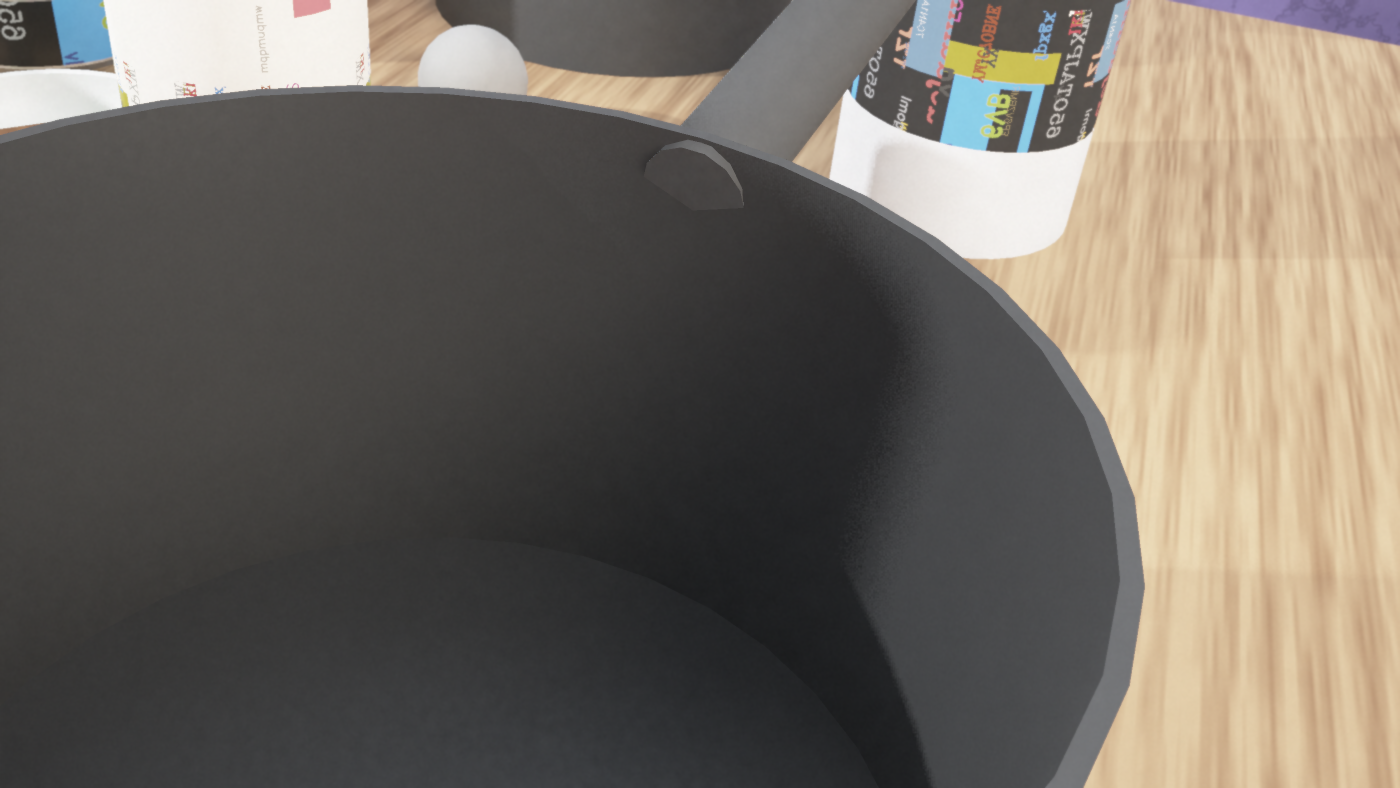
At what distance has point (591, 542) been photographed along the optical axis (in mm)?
316

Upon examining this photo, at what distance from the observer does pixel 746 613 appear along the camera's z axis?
0.988ft

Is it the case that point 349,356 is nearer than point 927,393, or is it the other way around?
point 927,393

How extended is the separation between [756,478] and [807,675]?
46 mm

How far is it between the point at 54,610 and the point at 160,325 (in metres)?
0.06

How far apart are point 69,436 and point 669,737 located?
132 mm

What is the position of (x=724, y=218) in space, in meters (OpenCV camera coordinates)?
(0.005, -0.034, 0.258)

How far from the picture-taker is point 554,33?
55.3 centimetres

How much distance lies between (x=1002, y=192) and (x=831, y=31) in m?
0.18

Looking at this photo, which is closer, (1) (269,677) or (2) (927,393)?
(2) (927,393)

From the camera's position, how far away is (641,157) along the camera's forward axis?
26.0 cm

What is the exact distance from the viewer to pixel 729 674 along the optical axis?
11.55 inches

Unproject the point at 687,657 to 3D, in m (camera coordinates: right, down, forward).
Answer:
(-0.003, 0.058, 0.296)

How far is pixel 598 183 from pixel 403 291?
0.160 feet

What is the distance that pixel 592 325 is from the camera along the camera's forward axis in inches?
11.16

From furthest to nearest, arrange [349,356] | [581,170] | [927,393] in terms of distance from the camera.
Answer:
1. [349,356]
2. [581,170]
3. [927,393]

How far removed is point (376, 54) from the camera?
0.56 meters

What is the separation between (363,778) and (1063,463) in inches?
5.91

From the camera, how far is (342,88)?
10.05 inches

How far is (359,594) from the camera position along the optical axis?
30.2 cm

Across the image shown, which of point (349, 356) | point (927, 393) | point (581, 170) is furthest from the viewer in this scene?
point (349, 356)

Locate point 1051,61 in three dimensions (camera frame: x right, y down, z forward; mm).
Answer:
(111, -105, 424)
